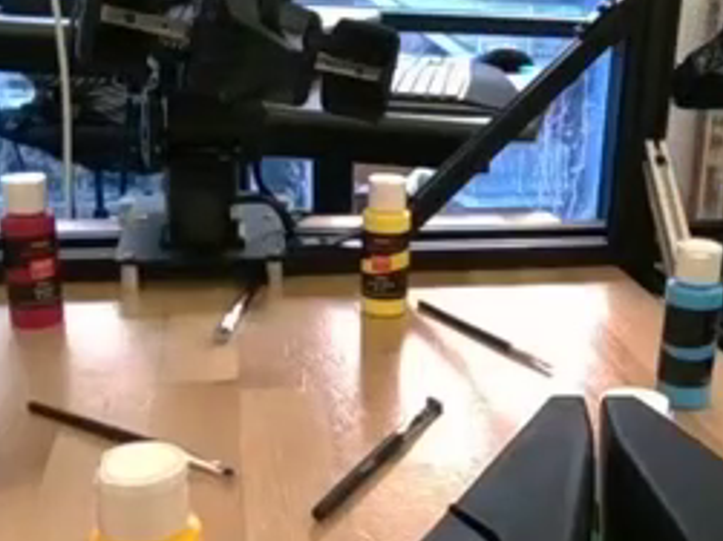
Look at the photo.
- If I'm looking through this camera, how far away is the point at (67,510)? (Unit: millimetres)
- 446 mm.
- Need the closer of the point at (528,412) and the point at (421,286) to the camera.
- The point at (528,412) is in front.
- Q: distance between the point at (655,231) and the point at (528,412)? (Unit: millimetres)
- Looks like 311 mm.
- Q: distance between the point at (568,375) and the point at (309,76)? (Unit: millimetres)
- It comes to 245 mm.
- How far back from the lens is the point at (168,312)? (Unit: millimetres)
- The depth is 685 mm.
- Of the point at (568,375) and the point at (655,231), which is a longer way from the camera?
- The point at (655,231) is further.
